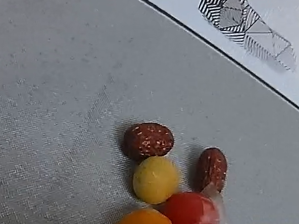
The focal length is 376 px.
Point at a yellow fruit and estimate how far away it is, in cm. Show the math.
Pixel: (155, 180)
Edges: (135, 195), (174, 165)
Size in pixels = √((174 − 135)² + (195 − 165)²) = 49 px
Real size ≈ 2.9 cm
Depth = focal length × real size ÷ size in pixels = 376 × 2.9 ÷ 49 = 22.3 cm
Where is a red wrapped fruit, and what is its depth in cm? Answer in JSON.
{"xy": [192, 213], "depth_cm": 21.0}
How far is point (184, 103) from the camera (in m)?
0.276
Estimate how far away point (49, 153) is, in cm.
20.6
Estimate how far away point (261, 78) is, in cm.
34.0
